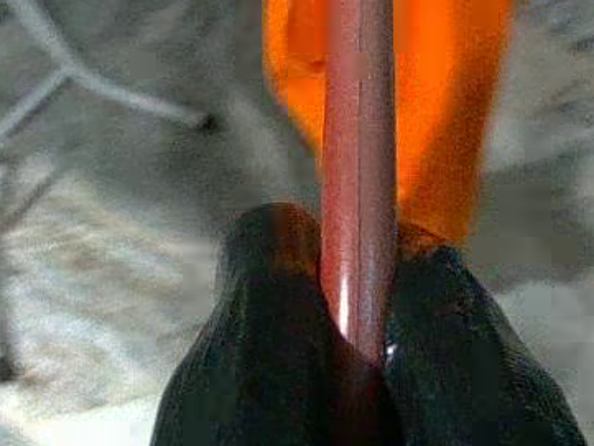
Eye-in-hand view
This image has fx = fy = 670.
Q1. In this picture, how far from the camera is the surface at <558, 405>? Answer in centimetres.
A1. 6 centimetres

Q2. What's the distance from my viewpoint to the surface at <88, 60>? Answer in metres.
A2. 1.15 metres

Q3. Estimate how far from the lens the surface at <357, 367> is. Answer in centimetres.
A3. 7 centimetres

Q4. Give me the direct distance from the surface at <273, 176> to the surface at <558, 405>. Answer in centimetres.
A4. 95 centimetres

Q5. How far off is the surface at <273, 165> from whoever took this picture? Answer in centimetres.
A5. 102 centimetres

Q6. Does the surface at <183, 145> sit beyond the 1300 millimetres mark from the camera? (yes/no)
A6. No

